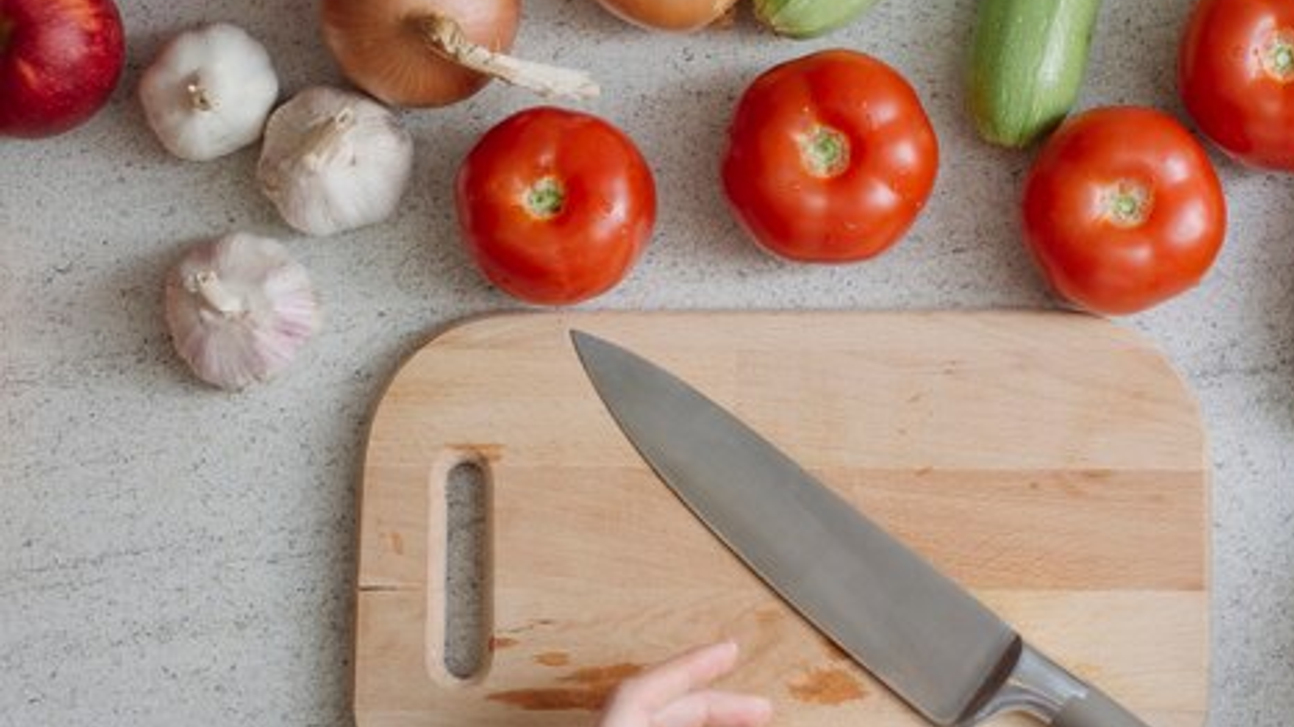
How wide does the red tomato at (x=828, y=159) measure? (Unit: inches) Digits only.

2.9

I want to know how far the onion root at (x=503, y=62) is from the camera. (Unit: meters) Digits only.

0.971

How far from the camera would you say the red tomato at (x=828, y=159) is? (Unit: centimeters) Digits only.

98.7

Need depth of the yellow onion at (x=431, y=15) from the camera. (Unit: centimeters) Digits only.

97.9

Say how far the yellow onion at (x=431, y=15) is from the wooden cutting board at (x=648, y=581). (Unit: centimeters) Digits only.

21.5

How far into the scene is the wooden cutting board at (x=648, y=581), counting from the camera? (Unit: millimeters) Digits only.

1004

